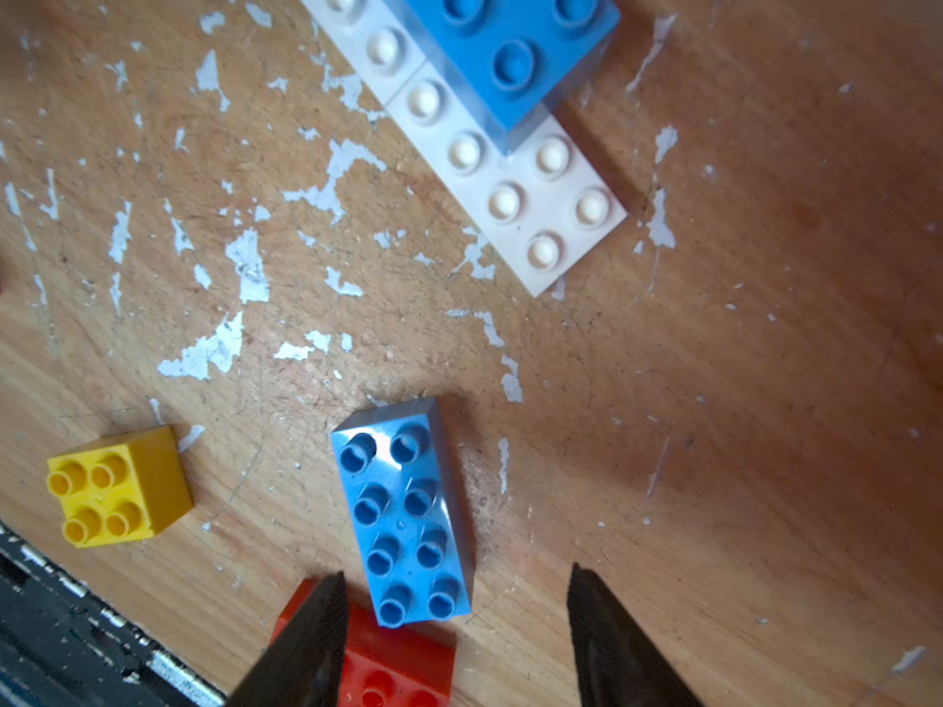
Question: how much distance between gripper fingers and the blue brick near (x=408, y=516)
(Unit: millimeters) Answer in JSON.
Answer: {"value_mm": 37}

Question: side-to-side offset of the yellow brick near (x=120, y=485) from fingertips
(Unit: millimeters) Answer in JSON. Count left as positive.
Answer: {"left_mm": 116}

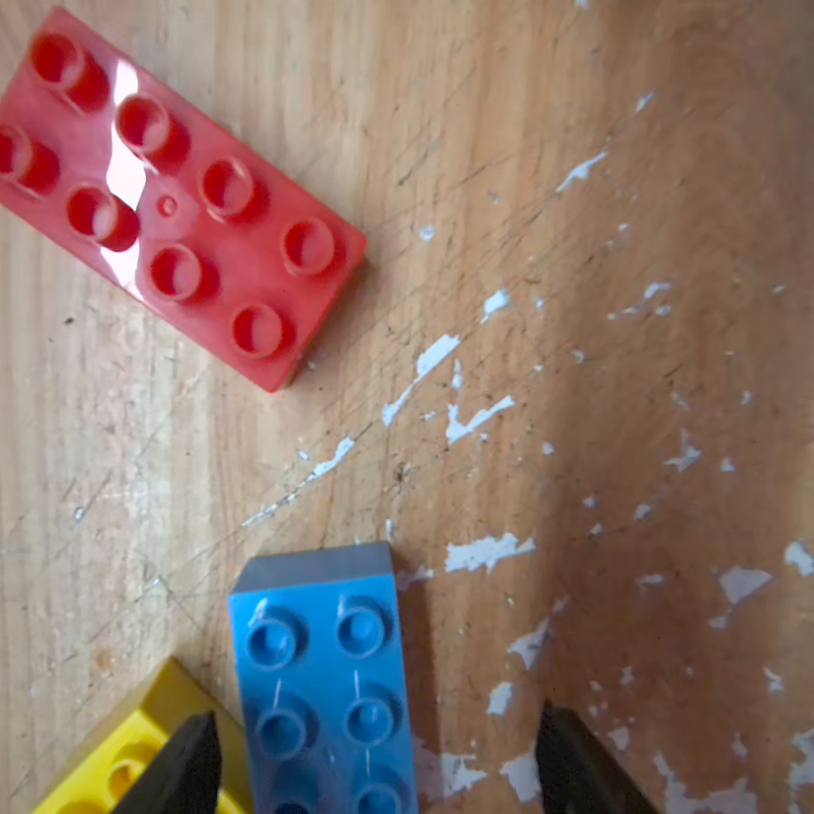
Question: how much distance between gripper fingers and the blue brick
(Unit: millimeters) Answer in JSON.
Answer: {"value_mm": 17}

